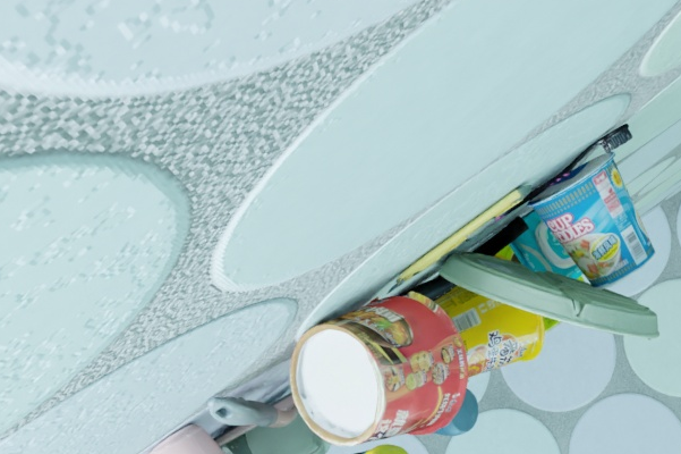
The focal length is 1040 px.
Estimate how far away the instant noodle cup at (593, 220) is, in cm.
102.2
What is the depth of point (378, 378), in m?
0.88
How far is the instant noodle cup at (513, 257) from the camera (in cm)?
128.7
